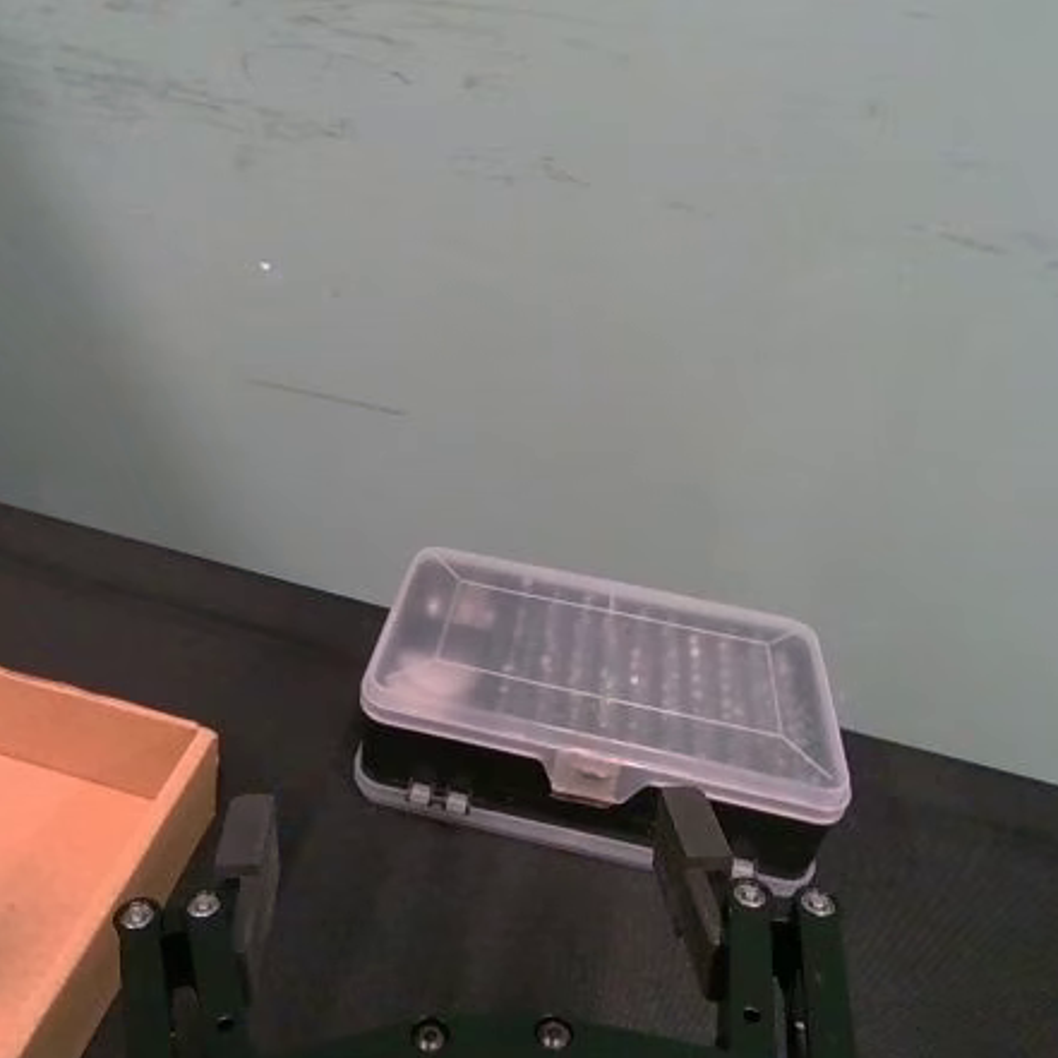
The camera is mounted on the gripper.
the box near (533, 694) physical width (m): 0.098
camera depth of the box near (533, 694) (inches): 12.3
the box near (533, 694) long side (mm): 154
